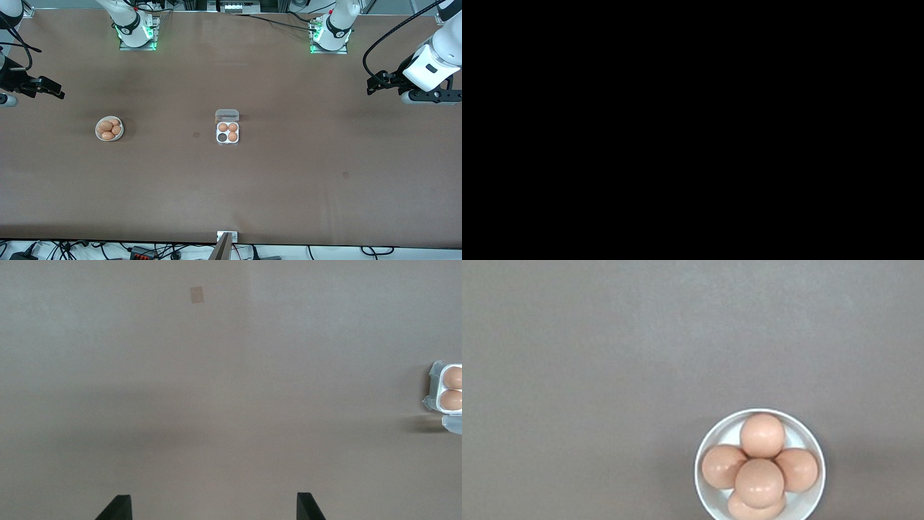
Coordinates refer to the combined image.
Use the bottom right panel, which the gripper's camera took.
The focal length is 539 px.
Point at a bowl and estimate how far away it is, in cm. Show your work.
Location: (709, 505)
Edges: (694, 473), (826, 473)
Size in pixels = 826 - 694 = 132 px
Physical size ≈ 12.2 cm
Depth = focal length × physical size / size in pixels = 539 × 12.2 / 132 = 49.8 cm
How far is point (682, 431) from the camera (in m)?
0.535
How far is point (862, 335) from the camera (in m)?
0.512
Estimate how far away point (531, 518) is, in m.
0.558
